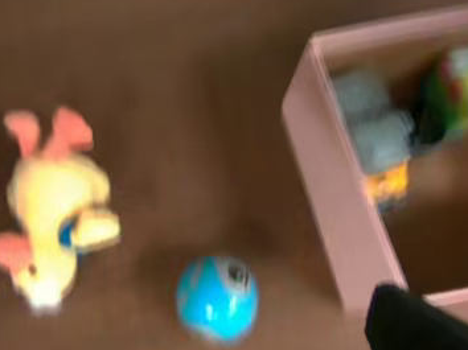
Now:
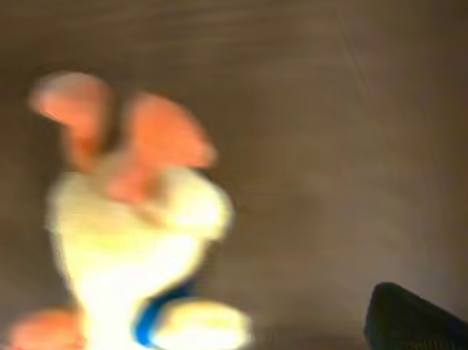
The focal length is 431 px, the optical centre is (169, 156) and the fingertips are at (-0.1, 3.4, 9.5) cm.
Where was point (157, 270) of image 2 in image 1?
[71, 198]
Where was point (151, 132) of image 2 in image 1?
[65, 126]
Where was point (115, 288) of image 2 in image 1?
[48, 211]
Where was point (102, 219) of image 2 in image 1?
[40, 174]
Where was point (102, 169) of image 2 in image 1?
[40, 152]
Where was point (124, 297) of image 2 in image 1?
[54, 217]
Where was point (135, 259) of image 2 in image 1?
[59, 192]
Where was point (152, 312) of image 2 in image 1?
[69, 224]
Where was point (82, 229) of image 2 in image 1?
[29, 182]
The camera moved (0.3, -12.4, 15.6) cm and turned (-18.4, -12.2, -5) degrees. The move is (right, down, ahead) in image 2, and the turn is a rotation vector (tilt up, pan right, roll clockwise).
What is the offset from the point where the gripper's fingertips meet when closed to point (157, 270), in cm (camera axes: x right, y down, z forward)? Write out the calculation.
In image 1: (71, 198)
Lens distortion: small
With the camera's turn undone = (71, 198) rotated by (18.4, 12.2, 5) degrees = (167, 53)
Parallax in y = 53 - 270 = -217 px
Pixels from centre = 53 - 156 = -103 px
Depth = (focal length * move down - pixels from centre * move ahead) / parallax = (431 * (-12.4) - (-103) * 15.6) / (-217) = (-5344.4 - (-1606.8)) / (-217) = -3737.6 / (-217) = 17.2 cm
Right of the camera = (x - centre x) * depth / focal length = (157 - 169) * 17.2 / 431 = -0.5 cm
Down from the camera = (y - centre y) * depth / focal length = (270 - 156) * 17.2 / 431 = 4.5 cm
Offset = (right, down, depth) - fingertips = (-0.5, 4.5, 17.2) - (-0.1, 3.4, 9.5) = (-0.4, 1.1, 7.7) cm
Would closing now pinch that exact spot? no
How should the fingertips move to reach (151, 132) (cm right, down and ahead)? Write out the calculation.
In image 1: (65, 126)
Lens distortion: small
With the camera's turn undone = (65, 126) rotated by (18.4, 12.2, 5) degrees = (164, -24)
Parallax in y = -24 - 132 = -156 px
Pixels from centre = -24 - 156 = -180 px
Depth = (focal length * move down - pixels from centre * move ahead) / parallax = (431 * (-12.4) - (-180) * 15.6) / (-156) = (-5344.4 - (-2808)) / (-156) = -2536.4 / (-156) = 16.3 cm
Right of the camera = (x - centre x) * depth / focal length = (151 - 169) * 16.3 / 431 = -0.7 cm
Down from the camera = (y - centre y) * depth / focal length = (132 - 156) * 16.3 / 431 = -0.9 cm
Offset = (right, down, depth) - fingertips = (-0.7, -0.9, 16.3) - (-0.1, 3.4, 9.5) = (-0.6, -4.3, 6.8) cm
Would closing now pinch that exact spot? no
